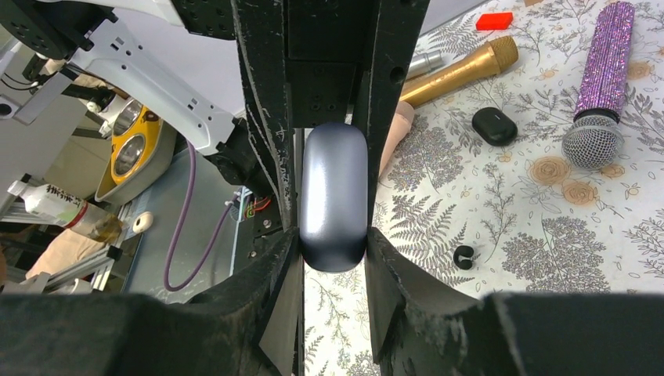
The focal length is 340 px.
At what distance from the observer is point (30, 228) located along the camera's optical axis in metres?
2.48

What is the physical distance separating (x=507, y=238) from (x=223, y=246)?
1.494 ft

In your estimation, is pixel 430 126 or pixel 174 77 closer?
pixel 174 77

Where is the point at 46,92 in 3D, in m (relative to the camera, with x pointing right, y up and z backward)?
(-0.602, 0.206, -0.698)

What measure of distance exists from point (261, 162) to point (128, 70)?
314 mm

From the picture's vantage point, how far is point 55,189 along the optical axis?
756 millimetres

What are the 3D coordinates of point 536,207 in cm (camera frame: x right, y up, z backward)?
(22.1, -1.7, -36.9)

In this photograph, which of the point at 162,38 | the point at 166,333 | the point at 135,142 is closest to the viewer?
the point at 166,333

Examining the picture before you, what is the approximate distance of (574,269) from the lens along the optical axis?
32.0 centimetres

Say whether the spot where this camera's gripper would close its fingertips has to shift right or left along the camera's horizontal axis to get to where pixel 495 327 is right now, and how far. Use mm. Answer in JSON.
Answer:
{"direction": "right", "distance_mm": 16}

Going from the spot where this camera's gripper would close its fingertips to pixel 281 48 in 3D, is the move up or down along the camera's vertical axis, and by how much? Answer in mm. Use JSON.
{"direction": "up", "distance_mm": 80}

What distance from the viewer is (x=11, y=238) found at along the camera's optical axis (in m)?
2.32

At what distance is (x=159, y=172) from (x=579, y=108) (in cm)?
88.6

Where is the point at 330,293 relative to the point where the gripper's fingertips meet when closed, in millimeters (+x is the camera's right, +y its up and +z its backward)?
(-6, -115, -295)

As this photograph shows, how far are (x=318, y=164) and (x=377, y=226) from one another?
343mm

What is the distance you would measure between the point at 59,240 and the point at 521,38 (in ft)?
5.29

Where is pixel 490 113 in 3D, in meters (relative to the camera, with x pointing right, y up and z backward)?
(0.201, 0.102, -0.437)

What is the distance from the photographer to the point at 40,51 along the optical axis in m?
0.37

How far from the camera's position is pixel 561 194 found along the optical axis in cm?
36.2

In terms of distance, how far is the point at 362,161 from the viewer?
0.14m

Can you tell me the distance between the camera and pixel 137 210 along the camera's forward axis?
86.2 centimetres

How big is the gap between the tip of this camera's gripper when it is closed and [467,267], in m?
0.27

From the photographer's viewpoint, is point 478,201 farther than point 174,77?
No

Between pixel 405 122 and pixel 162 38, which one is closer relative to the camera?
pixel 405 122

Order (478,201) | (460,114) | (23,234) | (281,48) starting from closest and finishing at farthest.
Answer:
(281,48) → (478,201) → (460,114) → (23,234)

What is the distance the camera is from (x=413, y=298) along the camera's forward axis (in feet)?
0.24

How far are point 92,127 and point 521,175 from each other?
2879mm
